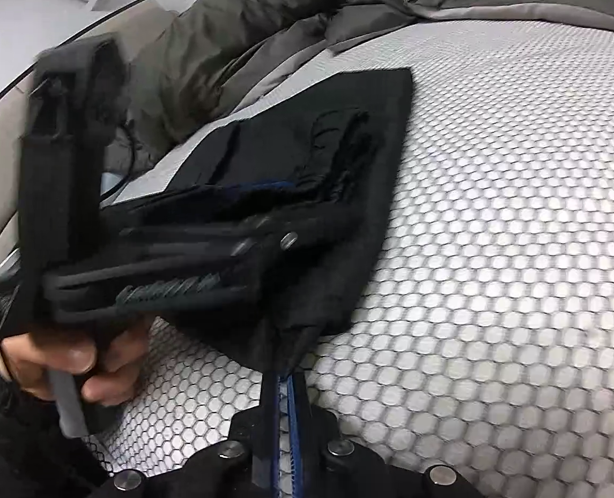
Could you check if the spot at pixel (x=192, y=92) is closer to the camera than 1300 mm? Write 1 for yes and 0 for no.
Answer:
1
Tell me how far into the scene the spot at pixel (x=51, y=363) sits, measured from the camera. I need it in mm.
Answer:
The range from the camera to the spot at pixel (x=51, y=363) is 114 mm.
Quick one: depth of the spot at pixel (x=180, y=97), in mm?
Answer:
From where the picture was taken, the spot at pixel (x=180, y=97) is about 668 mm away.
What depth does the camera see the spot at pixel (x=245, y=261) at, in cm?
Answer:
Looking through the camera, the spot at pixel (x=245, y=261) is about 12 cm away.
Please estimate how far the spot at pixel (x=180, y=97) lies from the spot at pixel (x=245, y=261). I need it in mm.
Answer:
The distance separating the spot at pixel (x=180, y=97) and the spot at pixel (x=245, y=261) is roughly 708 mm.
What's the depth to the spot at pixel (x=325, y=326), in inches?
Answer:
The camera is separated from the spot at pixel (x=325, y=326) by 5 in.
